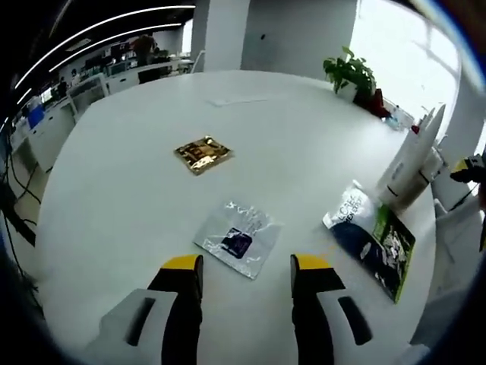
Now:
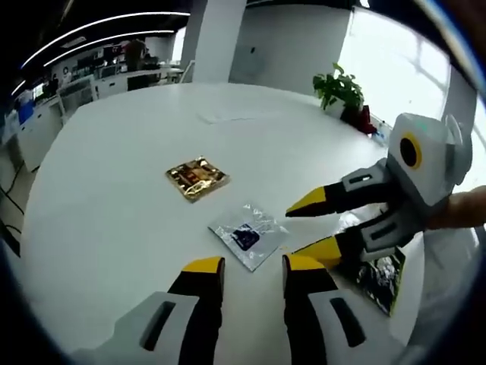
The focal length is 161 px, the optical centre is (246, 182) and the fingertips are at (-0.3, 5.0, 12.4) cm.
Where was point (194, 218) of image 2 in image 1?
[198, 193]
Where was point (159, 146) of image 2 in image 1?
[169, 129]
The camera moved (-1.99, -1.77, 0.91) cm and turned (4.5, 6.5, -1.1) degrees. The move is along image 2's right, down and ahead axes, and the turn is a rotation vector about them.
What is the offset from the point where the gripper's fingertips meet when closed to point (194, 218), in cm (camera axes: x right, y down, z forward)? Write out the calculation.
In image 1: (198, 193)
Lens distortion: too large to triangulate
Estimated depth ~ 15.6 cm
Right of the camera ~ -5.4 cm
Down from the camera ~ 3.7 cm
Offset = (right, down, depth) - fingertips = (-5.4, 3.7, 15.6) - (-0.3, 5.0, 12.4) = (-5.1, -1.3, 3.2) cm
Between the fingers? no
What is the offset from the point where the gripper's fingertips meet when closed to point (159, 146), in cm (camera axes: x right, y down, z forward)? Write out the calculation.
In image 1: (169, 129)
Lens distortion: too large to triangulate
Estimated depth ~ 23.6 cm
Right of the camera ~ -14.6 cm
Down from the camera ~ -6.0 cm
Offset = (right, down, depth) - fingertips = (-14.6, -6.0, 23.6) - (-0.3, 5.0, 12.4) = (-14.3, -11.0, 11.2) cm
Between the fingers? no
